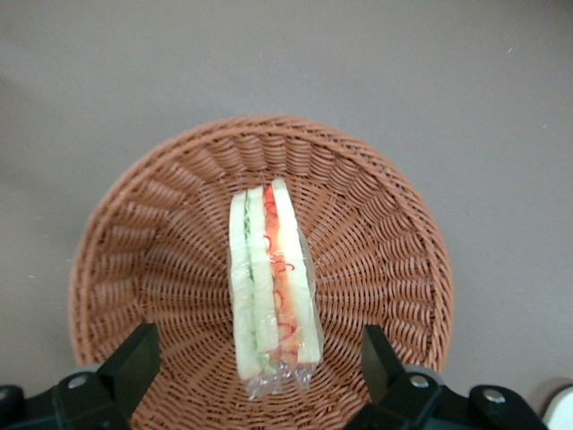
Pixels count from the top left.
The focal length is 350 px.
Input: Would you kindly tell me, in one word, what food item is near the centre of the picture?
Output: Sandwich
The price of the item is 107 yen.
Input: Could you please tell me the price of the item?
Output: 107 yen
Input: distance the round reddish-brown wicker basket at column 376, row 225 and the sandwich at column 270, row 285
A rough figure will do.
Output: 127 mm
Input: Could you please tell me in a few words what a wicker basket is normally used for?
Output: Holding or carrying items
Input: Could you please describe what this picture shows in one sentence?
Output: A wrapped sandwich lies in a round reddish-brown wicker basket on a plain grey surface, with black gripper fingers visible at the bottom edge.
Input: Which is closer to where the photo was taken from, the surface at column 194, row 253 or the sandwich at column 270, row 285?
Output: the sandwich at column 270, row 285
